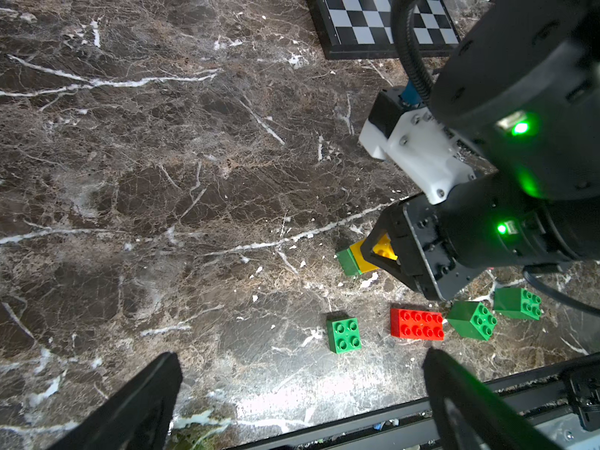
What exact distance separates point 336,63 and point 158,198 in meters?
0.336

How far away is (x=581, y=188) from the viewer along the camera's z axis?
99mm

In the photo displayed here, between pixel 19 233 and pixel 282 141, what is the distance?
29.6 centimetres

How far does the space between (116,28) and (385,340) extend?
0.514 m

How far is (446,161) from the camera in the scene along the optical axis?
163 millimetres

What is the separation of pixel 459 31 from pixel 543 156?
60.5cm

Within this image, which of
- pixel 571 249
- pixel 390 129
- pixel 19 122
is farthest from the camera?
pixel 19 122

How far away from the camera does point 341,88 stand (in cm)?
40.0

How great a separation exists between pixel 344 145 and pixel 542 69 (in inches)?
12.08

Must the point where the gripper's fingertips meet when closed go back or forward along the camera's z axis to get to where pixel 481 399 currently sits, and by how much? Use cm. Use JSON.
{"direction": "back", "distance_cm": 2.7}

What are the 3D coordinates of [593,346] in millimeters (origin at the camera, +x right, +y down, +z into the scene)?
(474, 183, 416)

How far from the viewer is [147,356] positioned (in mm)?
252

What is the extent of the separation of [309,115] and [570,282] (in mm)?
512

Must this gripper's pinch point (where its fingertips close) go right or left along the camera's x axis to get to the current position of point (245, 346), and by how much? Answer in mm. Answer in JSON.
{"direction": "left", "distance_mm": 59}

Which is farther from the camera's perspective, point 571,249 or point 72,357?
point 72,357

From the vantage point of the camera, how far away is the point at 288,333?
0.292 m

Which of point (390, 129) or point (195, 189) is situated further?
point (195, 189)

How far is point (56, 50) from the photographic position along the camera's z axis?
0.965 feet

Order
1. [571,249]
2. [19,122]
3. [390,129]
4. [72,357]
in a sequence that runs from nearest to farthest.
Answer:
[571,249] < [390,129] < [72,357] < [19,122]

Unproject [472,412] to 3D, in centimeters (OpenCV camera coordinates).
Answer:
(4.8, 4.9, 7.2)

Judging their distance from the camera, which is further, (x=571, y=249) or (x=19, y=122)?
(x=19, y=122)

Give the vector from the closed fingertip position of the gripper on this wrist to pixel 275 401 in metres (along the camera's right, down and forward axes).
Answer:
(-0.026, 0.128, 0.176)

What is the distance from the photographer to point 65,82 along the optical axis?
11.37 inches

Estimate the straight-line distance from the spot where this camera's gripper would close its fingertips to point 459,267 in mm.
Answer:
126

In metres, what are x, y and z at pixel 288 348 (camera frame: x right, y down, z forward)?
(-0.014, 0.131, 0.289)

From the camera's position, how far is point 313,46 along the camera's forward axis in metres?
0.404

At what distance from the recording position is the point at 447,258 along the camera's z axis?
16.7 centimetres
